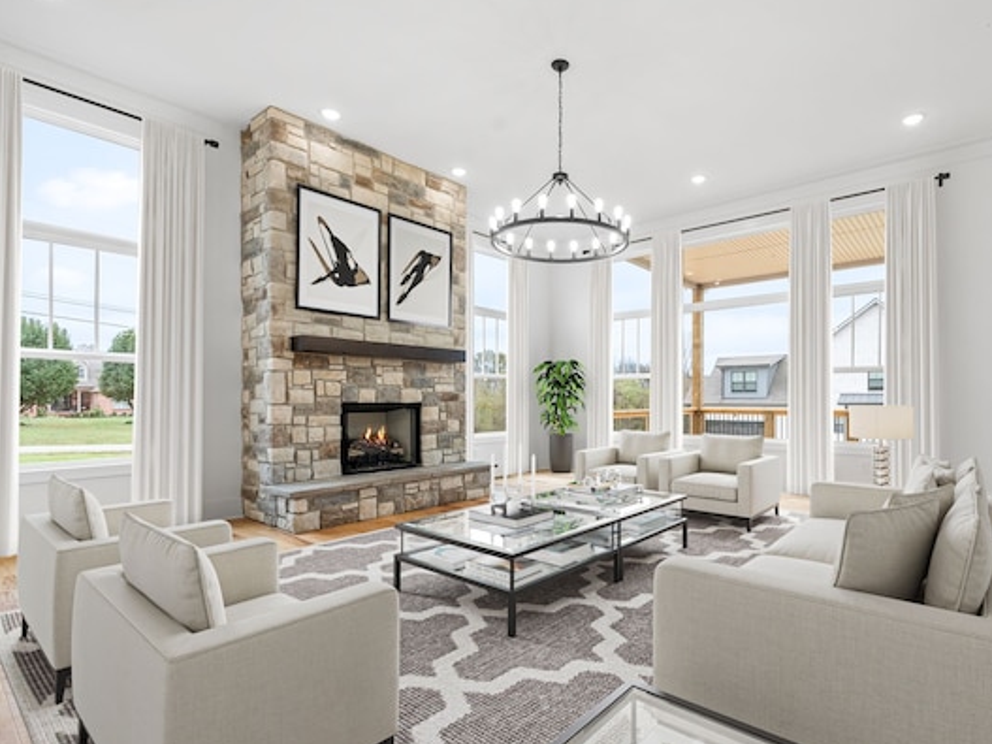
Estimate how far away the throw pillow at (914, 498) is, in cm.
174.5
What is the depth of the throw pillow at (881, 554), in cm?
154.1
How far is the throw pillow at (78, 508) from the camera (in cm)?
216.0
